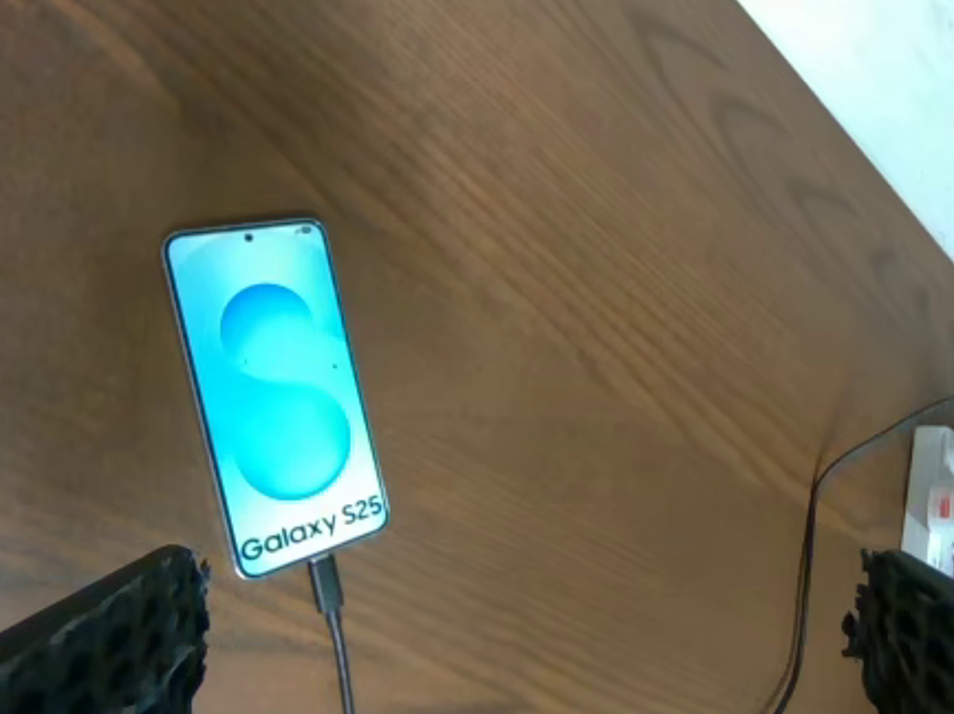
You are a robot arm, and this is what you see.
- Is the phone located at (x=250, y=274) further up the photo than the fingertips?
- Yep
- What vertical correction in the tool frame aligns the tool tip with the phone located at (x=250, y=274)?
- 1.5in down
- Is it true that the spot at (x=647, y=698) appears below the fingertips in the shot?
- Yep
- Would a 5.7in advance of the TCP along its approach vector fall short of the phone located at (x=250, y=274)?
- yep
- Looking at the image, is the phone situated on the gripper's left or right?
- Left!
